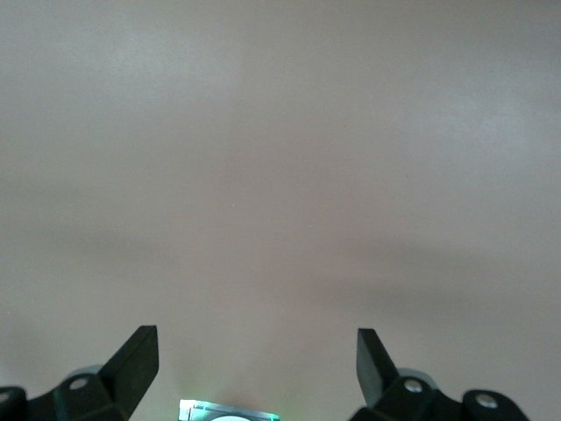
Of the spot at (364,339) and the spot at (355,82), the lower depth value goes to the spot at (364,339).
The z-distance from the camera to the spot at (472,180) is 55 cm.
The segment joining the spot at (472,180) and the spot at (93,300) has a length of 69 cm.
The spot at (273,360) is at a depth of 63 cm.
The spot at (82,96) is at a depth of 54 cm.
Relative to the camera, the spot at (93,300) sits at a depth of 61 cm.
